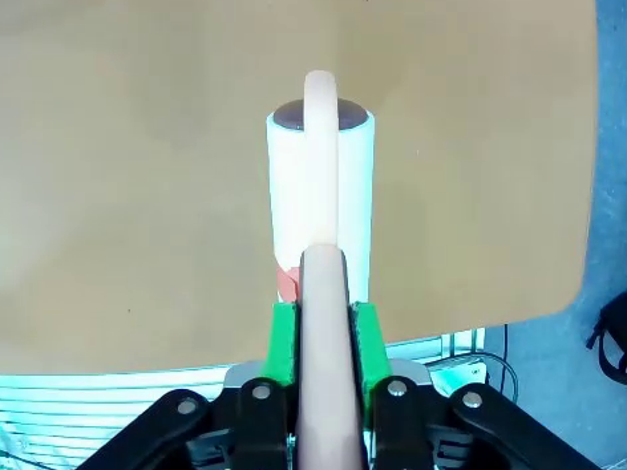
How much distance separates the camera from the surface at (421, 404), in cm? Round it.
Somewhere near 10 cm.
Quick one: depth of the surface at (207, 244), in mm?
419 mm or so.
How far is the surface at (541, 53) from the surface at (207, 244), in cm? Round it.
My estimate is 32 cm.
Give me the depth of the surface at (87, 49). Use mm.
338 mm or so.
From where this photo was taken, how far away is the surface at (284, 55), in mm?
Roughly 342 mm from the viewpoint.
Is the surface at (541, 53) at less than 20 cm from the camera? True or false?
False
